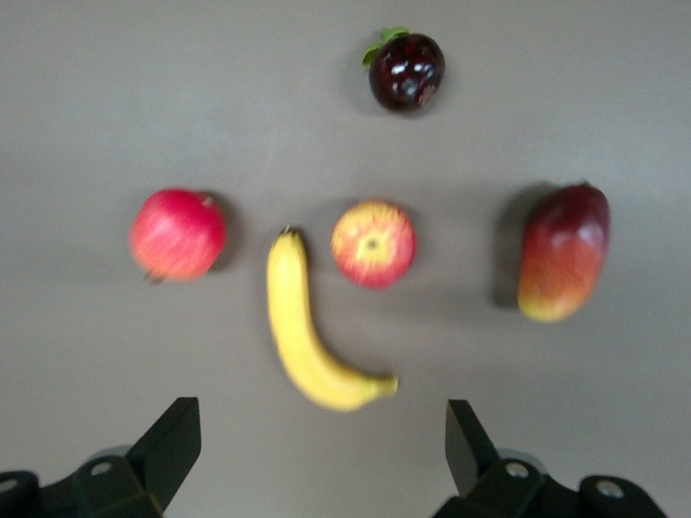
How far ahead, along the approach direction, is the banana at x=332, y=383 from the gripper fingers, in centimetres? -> 22.7 cm
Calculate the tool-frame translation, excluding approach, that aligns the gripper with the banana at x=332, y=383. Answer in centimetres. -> 0.6 cm left / 7.2 cm down
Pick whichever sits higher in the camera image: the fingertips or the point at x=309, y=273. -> the point at x=309, y=273
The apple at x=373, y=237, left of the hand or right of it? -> right
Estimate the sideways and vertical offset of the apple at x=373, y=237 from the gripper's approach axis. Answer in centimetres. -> 2.9 cm right / 6.8 cm up
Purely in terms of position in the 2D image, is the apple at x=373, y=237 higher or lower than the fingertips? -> higher
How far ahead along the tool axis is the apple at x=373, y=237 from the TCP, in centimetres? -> 17.7 cm
